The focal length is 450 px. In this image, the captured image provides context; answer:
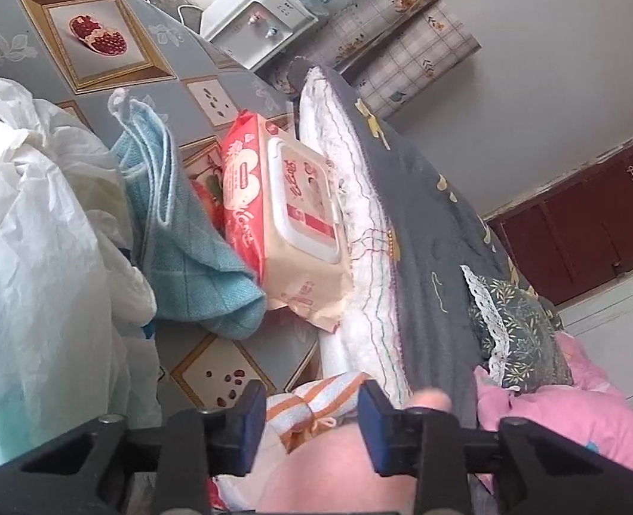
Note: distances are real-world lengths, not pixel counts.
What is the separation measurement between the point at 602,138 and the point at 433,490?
3.057 metres

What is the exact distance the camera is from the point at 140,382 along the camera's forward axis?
0.179 m

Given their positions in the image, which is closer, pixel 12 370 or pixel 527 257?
pixel 12 370

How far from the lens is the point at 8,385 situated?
0.096 m

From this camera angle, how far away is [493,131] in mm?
2308

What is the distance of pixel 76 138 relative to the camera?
187 millimetres

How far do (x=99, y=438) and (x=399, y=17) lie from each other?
1.824m

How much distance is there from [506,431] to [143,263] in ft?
0.712

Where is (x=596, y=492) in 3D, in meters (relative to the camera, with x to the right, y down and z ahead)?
(0.048, 0.039, 0.058)

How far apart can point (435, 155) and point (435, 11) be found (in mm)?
970

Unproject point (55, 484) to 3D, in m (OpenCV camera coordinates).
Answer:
(-0.045, 0.038, 0.060)

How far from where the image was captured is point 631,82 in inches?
79.26

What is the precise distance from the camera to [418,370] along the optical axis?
413 mm

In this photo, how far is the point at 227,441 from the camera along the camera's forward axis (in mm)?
97

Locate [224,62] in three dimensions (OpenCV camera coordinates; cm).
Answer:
(-10.9, -23.6, 49.9)

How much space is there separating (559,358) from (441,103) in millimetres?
1609

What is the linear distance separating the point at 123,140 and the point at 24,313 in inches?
7.63

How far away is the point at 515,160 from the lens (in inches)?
99.33

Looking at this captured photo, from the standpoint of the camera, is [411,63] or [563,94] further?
[563,94]

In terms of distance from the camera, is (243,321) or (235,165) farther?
(235,165)

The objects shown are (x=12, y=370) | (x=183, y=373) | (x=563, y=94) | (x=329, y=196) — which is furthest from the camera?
(x=563, y=94)

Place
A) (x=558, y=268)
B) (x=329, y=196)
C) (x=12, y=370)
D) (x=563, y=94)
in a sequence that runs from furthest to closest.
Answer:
1. (x=558, y=268)
2. (x=563, y=94)
3. (x=329, y=196)
4. (x=12, y=370)

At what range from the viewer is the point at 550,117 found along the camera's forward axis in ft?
7.353
